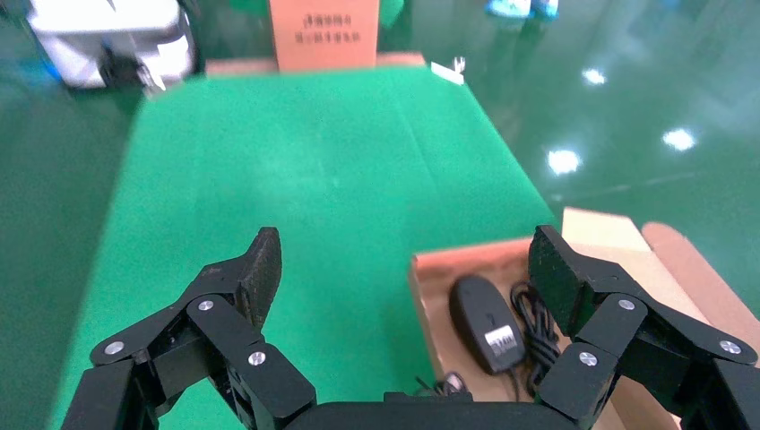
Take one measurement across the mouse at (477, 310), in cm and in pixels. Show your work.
Real span ≈ 10.3 cm
Edges: (459, 278), (512, 370)
Apparent span = √((512 − 459)² + (370 − 278)²) = 106 px
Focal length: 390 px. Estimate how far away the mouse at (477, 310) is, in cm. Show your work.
Depth = focal length × real span / apparent span = 390 × 10.3 / 106 = 37.9 cm
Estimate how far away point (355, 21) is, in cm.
149.2
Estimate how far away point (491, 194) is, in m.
0.587
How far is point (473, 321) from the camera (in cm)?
38.9
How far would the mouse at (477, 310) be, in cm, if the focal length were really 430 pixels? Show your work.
Depth = focal length × real span / apparent span = 430 × 10.3 / 106 = 41.8 cm
